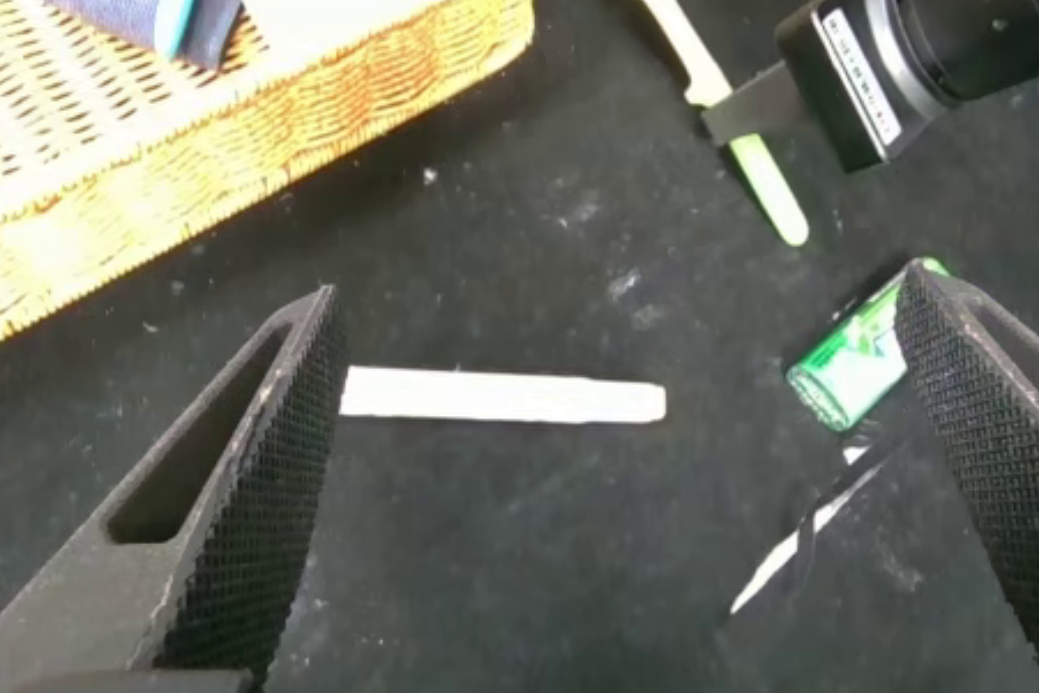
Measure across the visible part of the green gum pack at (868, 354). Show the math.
True size ≈ 3.1 cm
Endpoints: (841, 324), (895, 384)
Apparent size = √((895 − 841)² + (384 − 324)²) = 81 px
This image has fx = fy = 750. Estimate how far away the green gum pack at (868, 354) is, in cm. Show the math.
Depth = focal length × true size / apparent size = 750 × 3.1 / 81 = 28.7 cm
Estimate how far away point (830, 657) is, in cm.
26.7
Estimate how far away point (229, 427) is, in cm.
9.0
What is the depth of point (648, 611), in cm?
26.2
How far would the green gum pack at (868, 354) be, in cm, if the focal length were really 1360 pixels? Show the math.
Depth = focal length × true size / apparent size = 1360 × 3.1 / 81 = 52.0 cm
